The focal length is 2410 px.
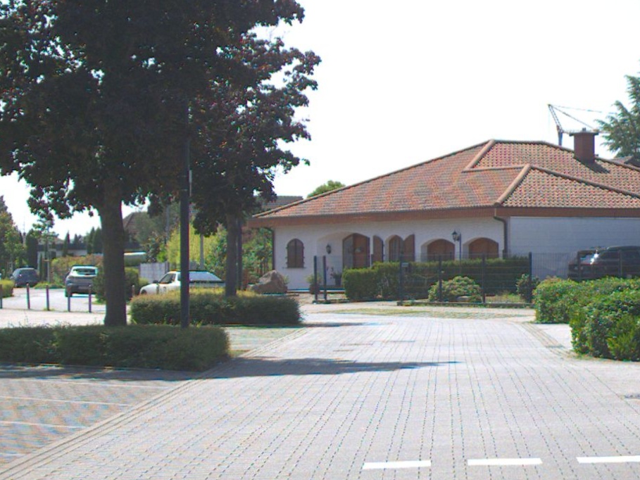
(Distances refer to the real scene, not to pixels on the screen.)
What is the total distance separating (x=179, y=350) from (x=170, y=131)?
305 cm

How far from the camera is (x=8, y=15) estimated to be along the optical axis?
117 feet

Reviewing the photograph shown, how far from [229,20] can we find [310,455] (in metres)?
19.6

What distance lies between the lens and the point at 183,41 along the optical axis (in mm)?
34446

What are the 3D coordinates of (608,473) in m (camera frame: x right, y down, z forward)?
(1.93, 1.55, 16.04)

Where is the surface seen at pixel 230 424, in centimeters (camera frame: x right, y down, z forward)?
(-81, 167, 2209)

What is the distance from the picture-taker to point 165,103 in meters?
33.8

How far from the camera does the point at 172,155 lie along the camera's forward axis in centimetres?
3590

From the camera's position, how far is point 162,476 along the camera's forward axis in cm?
1667

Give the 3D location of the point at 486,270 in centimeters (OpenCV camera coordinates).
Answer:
(533, 96, 7706)

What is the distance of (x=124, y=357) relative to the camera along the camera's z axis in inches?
1360

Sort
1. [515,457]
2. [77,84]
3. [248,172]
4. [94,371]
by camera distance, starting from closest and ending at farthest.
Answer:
[515,457]
[94,371]
[77,84]
[248,172]

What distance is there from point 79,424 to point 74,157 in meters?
14.5

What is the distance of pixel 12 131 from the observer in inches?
1502

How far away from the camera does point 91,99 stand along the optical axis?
34.9 meters

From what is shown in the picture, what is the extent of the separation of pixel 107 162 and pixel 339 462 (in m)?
18.7

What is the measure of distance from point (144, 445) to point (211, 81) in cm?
1634

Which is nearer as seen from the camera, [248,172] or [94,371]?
[94,371]

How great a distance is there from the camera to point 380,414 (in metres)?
22.3

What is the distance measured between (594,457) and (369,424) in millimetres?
4067

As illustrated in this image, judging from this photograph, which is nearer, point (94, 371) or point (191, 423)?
point (191, 423)

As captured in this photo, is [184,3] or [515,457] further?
[184,3]

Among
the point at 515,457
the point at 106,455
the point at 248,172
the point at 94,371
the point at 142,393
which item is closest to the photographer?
the point at 515,457
